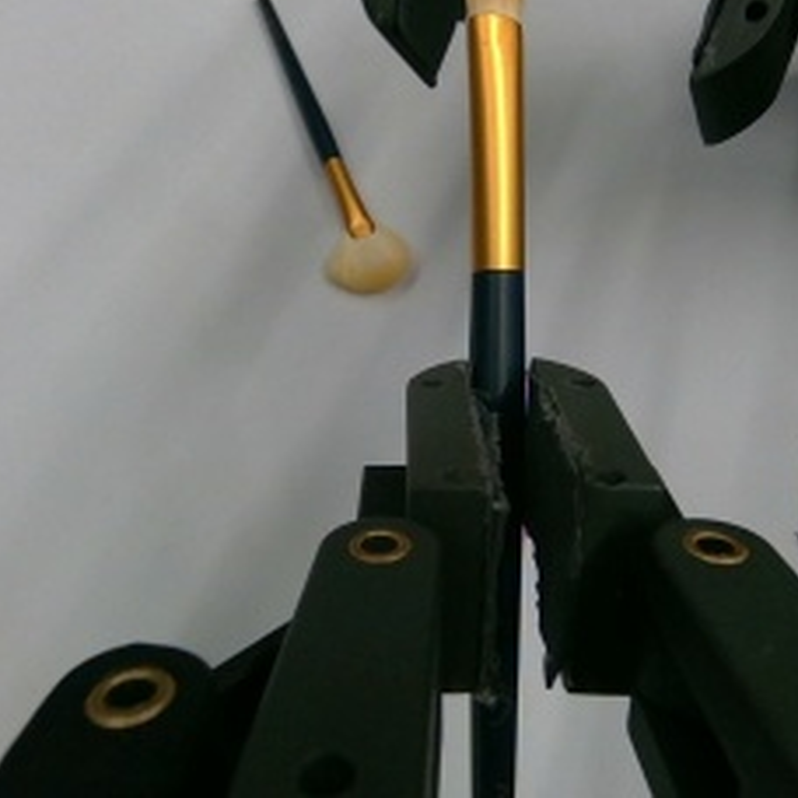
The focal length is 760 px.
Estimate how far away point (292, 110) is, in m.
0.279
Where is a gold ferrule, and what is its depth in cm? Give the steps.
Position in the image: (498, 194)
Edge pixels: (494, 15), (500, 267)
Apparent size = sqrt((500 - 494)**2 + (267 - 15)**2) = 252 px
Physical size ~ 2.9 cm
Distance = focal length * physical size / apparent size = 760 * 2.9 / 252 = 8.7 cm
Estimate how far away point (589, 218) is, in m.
0.263
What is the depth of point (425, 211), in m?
0.258
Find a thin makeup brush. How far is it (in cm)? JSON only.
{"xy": [488, 299], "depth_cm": 8.8}
